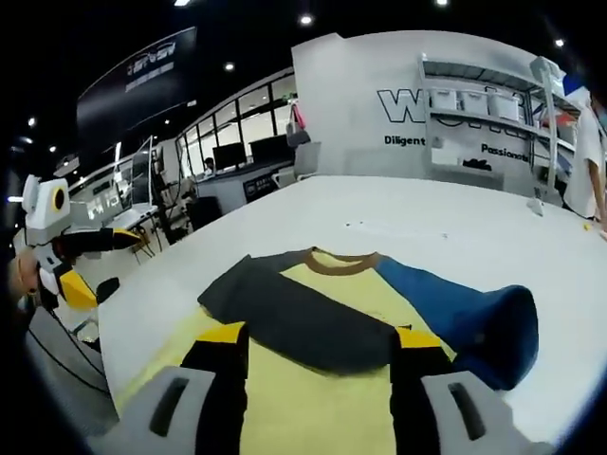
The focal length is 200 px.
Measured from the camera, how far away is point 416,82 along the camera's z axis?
65.97 inches

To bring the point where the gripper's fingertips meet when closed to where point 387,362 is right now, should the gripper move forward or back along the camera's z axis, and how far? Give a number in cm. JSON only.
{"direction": "forward", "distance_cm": 3.6}

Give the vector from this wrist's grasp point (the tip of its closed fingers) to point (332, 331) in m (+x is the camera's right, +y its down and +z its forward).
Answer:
(0.008, 0.053, 0.086)

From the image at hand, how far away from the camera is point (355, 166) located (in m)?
1.149

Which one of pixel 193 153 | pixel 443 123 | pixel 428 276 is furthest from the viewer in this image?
pixel 193 153

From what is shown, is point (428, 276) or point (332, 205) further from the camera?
point (332, 205)

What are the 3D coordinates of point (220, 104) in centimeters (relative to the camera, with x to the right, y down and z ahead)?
(-230.7, -323.8, 365.7)

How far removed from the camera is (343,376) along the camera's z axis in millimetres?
163

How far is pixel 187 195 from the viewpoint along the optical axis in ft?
12.951

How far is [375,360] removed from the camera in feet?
0.558

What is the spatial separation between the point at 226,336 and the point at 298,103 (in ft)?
10.083

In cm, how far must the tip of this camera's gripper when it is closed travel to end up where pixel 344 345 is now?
9.2

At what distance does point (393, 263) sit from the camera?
0.313m

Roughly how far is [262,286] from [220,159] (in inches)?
111.84

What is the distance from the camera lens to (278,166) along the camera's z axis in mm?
2405

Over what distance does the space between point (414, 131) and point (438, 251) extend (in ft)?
7.798

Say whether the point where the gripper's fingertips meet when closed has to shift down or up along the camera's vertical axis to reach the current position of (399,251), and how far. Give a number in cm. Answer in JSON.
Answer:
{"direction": "up", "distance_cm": 3.0}

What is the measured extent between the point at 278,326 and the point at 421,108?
2.689m

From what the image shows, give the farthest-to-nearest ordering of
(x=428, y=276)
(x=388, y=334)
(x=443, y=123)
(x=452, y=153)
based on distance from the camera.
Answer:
(x=443, y=123)
(x=452, y=153)
(x=428, y=276)
(x=388, y=334)

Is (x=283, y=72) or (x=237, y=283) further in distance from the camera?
(x=283, y=72)

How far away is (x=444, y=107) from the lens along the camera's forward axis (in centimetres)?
130.8

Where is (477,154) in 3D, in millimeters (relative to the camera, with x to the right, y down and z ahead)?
(1982, -1019, 1693)

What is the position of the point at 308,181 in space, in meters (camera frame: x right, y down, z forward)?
(-0.037, -0.302, 1.040)

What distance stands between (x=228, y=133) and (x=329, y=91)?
9.827ft

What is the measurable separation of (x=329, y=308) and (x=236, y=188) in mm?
2170

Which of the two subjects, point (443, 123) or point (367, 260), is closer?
point (367, 260)

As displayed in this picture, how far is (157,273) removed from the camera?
0.384 meters
